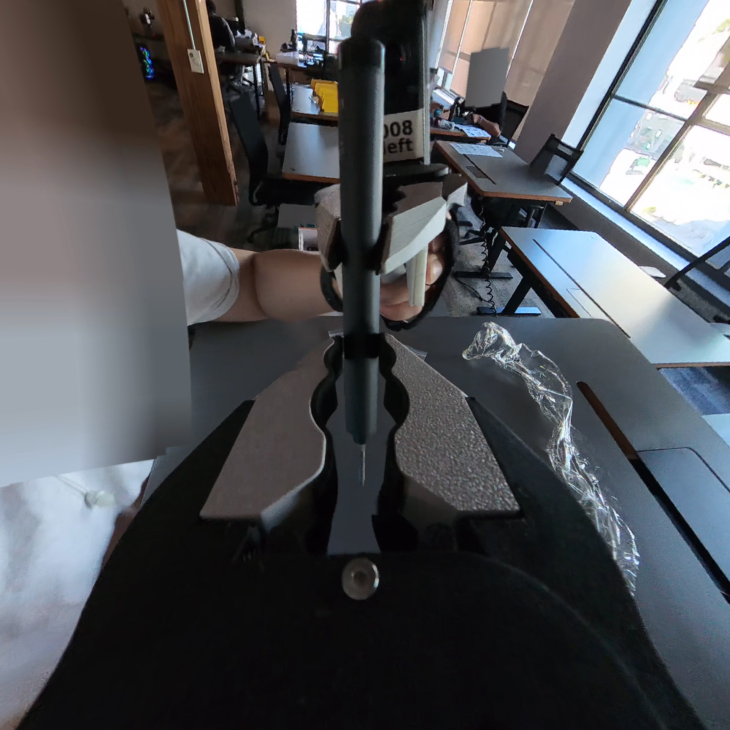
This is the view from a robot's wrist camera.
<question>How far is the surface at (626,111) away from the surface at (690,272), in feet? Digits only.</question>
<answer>9.4</answer>
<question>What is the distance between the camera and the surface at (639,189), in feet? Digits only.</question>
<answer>10.8</answer>
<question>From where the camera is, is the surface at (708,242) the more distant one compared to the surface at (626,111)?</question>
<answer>No</answer>
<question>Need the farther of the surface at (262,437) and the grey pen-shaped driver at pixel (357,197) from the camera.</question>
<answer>grey pen-shaped driver at pixel (357,197)</answer>
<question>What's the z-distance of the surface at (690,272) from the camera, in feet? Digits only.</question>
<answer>6.5</answer>
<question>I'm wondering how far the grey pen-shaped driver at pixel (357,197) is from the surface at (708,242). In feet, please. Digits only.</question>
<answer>13.9</answer>
